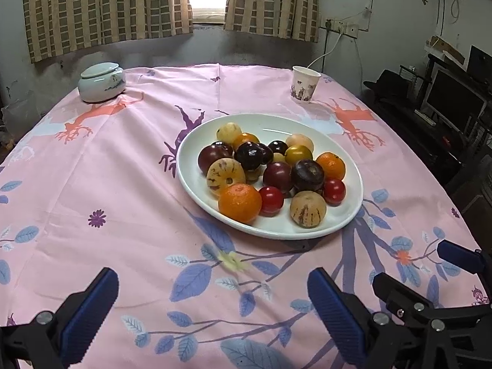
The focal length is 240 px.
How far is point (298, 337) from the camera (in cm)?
17.4
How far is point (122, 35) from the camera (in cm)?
85.5
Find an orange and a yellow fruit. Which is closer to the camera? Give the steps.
Orange: at (240, 201), depth ≈ 23.5 cm
Yellow fruit: at (225, 172), depth ≈ 26.1 cm
Compare the depths: 23.5 < 26.1
Closer to the camera: orange
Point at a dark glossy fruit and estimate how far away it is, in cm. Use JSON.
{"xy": [308, 173], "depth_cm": 25.2}
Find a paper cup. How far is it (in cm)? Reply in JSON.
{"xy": [306, 79], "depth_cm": 46.4}
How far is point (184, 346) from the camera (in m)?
0.173
